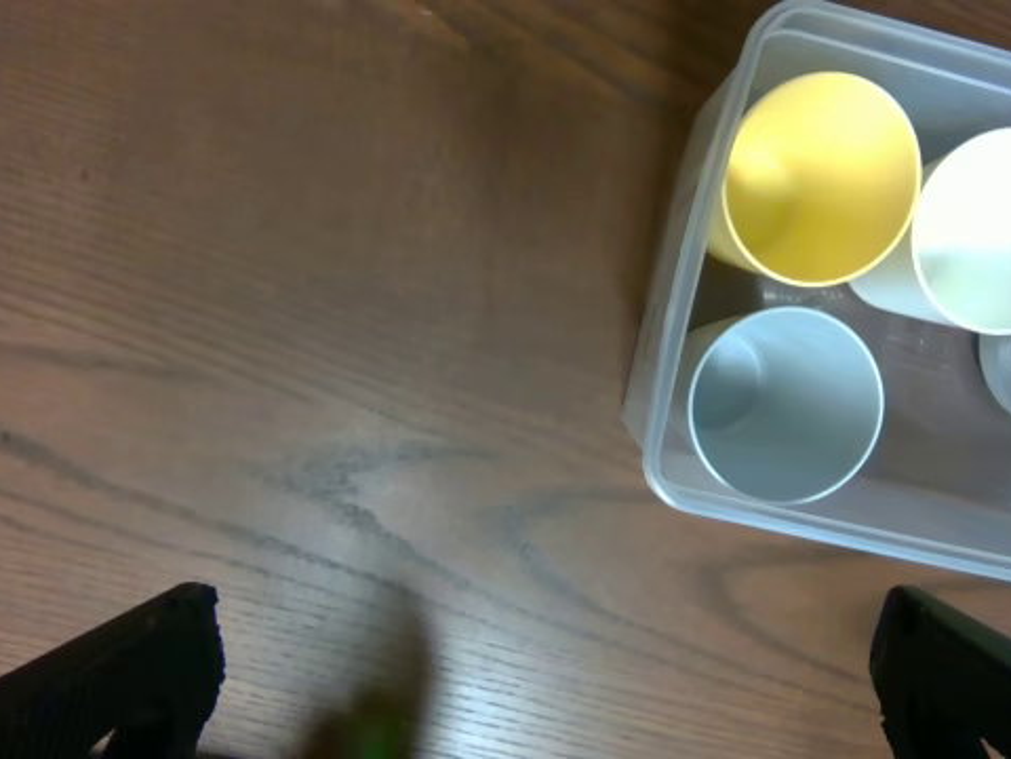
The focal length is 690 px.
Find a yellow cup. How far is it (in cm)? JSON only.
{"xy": [820, 192], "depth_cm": 30.3}
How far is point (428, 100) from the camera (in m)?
0.318
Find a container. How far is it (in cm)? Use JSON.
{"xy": [969, 498], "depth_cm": 36.4}
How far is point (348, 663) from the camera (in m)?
0.346
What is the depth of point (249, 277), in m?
0.321
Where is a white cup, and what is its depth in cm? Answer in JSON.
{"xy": [778, 397], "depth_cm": 32.5}
